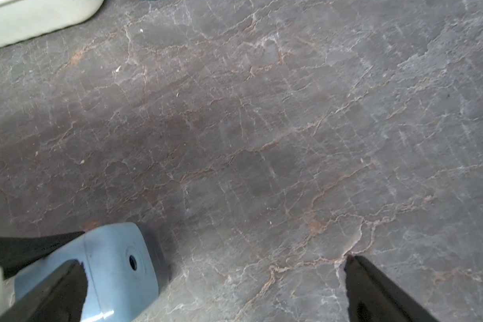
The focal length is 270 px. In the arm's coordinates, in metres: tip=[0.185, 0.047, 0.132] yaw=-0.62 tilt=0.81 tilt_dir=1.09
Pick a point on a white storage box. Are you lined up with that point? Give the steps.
White storage box: at (45, 6)
Going straight down, the gripper lands at: (237, 252)
Error right in the picture ≈ -0.183 m
Error up in the picture ≈ 0.212 m
Picture right, in the arm's axes = (cos(yaw), sin(yaw)) = (cos(-0.62), sin(-0.62)) = (0.814, -0.581)
Picture up, in the arm's axes = (-sin(yaw), cos(yaw)) = (0.581, 0.814)
Move = error right · picture right + error up · picture up = -0.183 · (0.814, -0.581) + 0.212 · (0.581, 0.814) = (-0.026, 0.279) m
Target = tip + move = (0.185, 0.047) + (-0.026, 0.279) = (0.159, 0.326) m
Distance to move = √((-0.026)² + 0.279²) = 0.280 m
Lined up (within 0.02 m)? 0.280 ≥ 0.02, so no
